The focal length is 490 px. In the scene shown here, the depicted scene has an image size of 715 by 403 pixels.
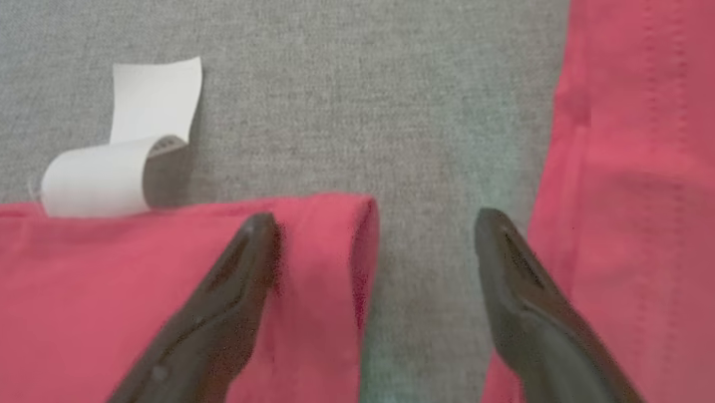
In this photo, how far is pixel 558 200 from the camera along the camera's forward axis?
0.342ft

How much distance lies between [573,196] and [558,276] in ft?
0.056

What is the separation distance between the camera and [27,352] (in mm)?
109

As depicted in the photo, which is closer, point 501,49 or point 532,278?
point 532,278

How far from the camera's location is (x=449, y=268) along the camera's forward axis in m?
0.111

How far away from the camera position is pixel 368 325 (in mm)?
108

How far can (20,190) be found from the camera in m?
0.135

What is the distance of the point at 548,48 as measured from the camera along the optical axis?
13.5cm

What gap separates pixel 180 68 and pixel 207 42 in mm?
12

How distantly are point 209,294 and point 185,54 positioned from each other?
0.093 m

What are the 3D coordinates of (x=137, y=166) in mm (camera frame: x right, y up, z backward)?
(-51, 8, -115)

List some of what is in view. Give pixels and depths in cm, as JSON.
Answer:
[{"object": "white label", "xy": [129, 159], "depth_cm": 11.6}]

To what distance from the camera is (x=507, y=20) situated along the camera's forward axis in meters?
0.142

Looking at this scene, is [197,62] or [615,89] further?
[197,62]

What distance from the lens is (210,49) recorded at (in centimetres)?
15.0

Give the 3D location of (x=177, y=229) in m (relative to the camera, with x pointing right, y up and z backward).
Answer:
(-0.043, -0.007, -0.118)

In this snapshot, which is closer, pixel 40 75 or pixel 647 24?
pixel 647 24

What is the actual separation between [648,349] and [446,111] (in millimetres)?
72
